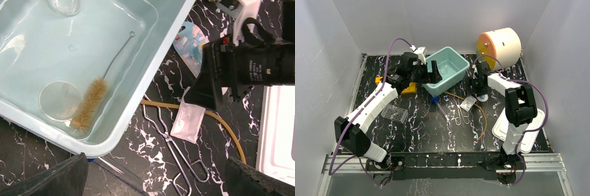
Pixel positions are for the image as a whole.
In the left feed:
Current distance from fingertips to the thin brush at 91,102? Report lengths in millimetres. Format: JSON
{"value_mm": 233}
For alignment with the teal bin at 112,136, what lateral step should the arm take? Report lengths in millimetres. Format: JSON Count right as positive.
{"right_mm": -44}
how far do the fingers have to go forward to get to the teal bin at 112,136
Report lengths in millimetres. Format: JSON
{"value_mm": 64}
